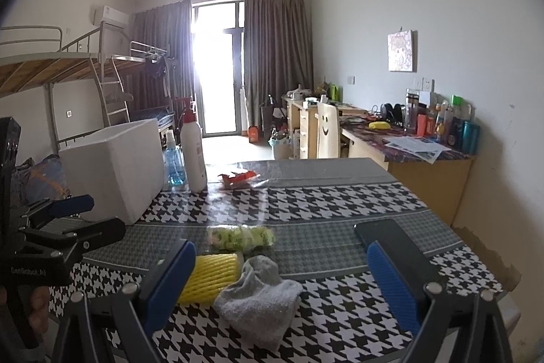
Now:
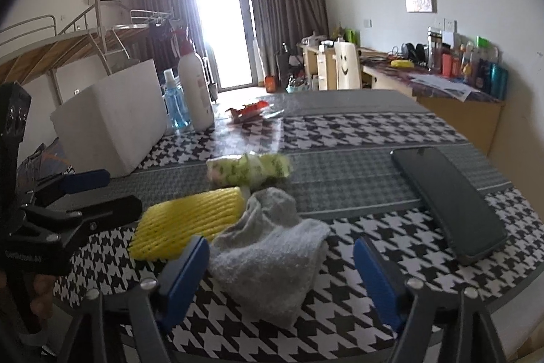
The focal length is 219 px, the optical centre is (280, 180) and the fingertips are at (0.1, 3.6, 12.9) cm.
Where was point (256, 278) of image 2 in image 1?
[254, 319]
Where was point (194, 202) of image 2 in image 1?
[201, 263]
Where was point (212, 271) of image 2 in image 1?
[221, 314]
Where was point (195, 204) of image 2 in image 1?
[202, 264]
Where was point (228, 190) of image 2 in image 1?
[228, 256]
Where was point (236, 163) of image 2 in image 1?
[232, 233]
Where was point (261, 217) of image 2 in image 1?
[254, 278]
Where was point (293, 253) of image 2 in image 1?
[278, 303]
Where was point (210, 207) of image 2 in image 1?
[215, 268]
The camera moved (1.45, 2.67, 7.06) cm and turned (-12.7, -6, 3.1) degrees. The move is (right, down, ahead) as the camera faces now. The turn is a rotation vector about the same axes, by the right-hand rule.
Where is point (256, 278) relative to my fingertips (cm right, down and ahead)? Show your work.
Same point in image 1: (254, 319)
Lens distortion: too large to triangulate
Depth ~ 11.5 cm
Right of the camera ~ -1.4 cm
Down from the camera ~ 5.6 cm
From the fingertips = (right, down, depth) - fingertips = (-1.4, 5.6, 11.5) - (0.1, 3.6, 12.9) = (-1.5, 2.0, -1.4) cm
Between the fingers? maybe
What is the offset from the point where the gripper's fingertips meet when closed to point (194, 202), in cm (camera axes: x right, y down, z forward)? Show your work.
Same point in image 1: (201, 263)
Lens distortion: too large to triangulate
Depth ~ 18.6 cm
Right of the camera ~ -7.8 cm
Down from the camera ~ 2.0 cm
From the fingertips = (right, down, depth) - fingertips = (-7.8, 2.0, 18.6) - (0.1, 3.6, 12.9) = (-7.9, -1.6, 5.7) cm
Between the fingers? no
